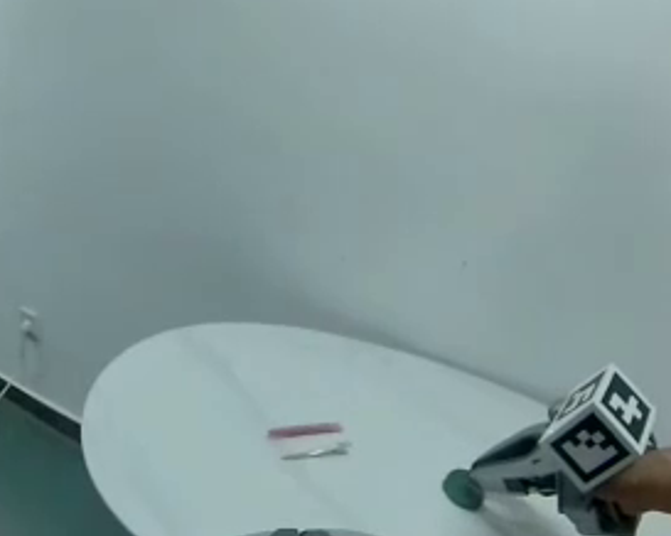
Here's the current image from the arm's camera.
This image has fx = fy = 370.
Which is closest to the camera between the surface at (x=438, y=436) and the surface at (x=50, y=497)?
The surface at (x=438, y=436)

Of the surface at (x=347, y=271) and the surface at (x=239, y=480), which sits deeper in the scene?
The surface at (x=347, y=271)

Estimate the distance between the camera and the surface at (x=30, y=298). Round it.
100 centimeters

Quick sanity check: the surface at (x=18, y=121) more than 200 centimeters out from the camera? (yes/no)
No

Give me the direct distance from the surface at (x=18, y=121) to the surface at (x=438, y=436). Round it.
139 centimeters

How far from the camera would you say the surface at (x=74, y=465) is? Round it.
95 centimeters

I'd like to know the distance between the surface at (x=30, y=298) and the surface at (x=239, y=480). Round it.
114 centimeters

